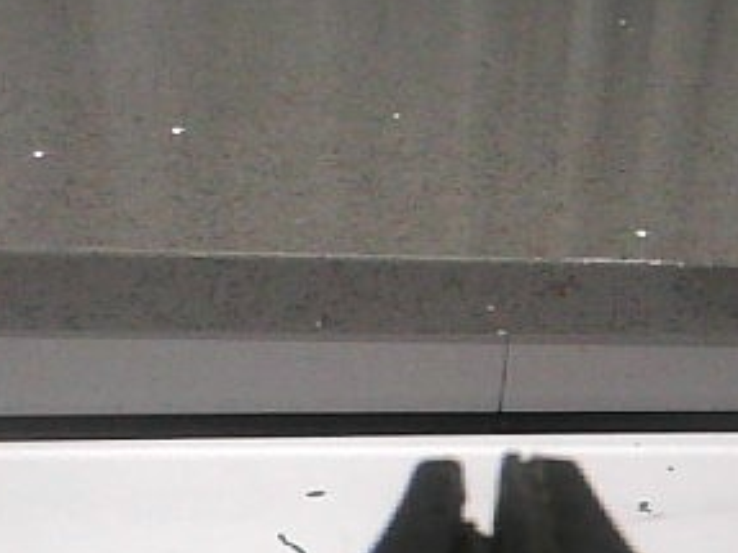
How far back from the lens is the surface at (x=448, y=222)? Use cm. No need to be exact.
60 cm or so.
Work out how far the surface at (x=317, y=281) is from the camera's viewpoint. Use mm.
Looks like 570 mm.
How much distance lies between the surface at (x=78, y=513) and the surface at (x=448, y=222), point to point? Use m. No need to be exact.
Just about 0.21 m.
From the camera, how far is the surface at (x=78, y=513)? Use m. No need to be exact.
The camera is 0.55 m from the surface at (x=78, y=513).
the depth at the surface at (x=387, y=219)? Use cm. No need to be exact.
Estimated at 60 cm.
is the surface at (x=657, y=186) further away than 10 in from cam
Yes
